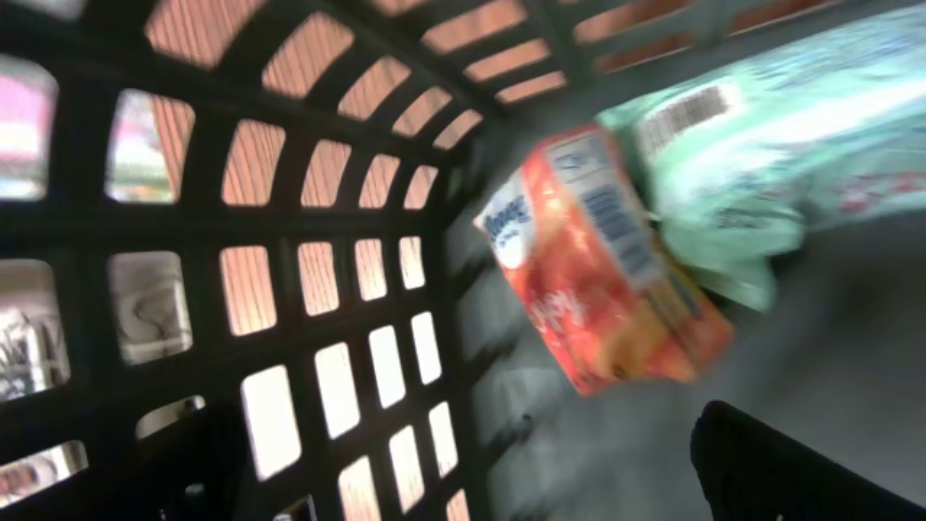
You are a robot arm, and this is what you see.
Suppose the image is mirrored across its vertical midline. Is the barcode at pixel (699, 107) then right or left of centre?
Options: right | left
left
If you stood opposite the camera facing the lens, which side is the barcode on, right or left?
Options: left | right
left
